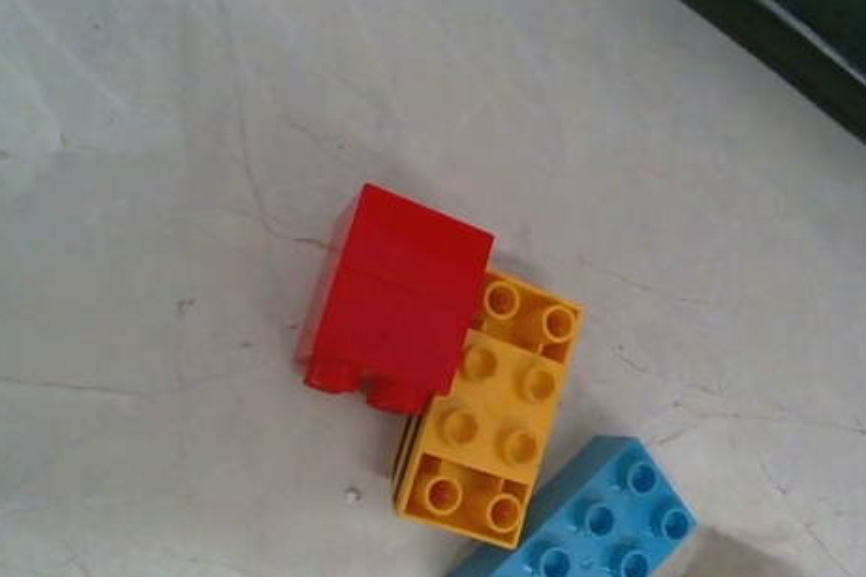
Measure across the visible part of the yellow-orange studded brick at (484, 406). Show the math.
Real size ≈ 6.3 cm
Endpoints: (448, 529), (522, 283)
Apparent size = √((522 - 448)² + (529 - 283)²) = 257 px
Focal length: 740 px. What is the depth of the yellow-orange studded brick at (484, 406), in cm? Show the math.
Distance = focal length × real size / apparent size = 740 × 6.3 / 257 = 18.1 cm
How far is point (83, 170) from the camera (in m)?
0.166
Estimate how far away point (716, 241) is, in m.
0.227
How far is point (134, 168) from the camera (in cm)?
17.0
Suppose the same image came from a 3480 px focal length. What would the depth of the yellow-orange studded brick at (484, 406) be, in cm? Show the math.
Distance = focal length × real size / apparent size = 3480 × 6.3 / 257 = 85.3 cm
